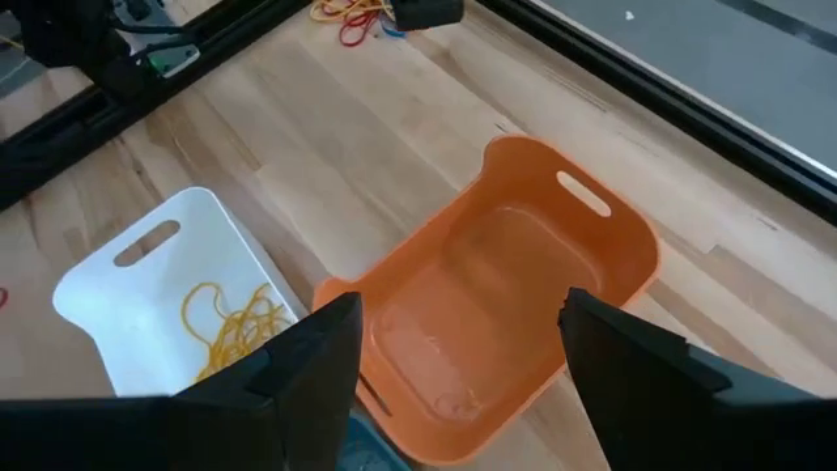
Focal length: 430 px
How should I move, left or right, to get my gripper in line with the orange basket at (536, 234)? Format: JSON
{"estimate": "right"}
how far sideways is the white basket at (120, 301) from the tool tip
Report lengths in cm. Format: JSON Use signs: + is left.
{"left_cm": 26.9}
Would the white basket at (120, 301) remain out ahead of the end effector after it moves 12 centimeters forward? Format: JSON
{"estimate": true}
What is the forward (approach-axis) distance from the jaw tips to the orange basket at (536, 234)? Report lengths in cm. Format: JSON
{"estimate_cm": 23.8}
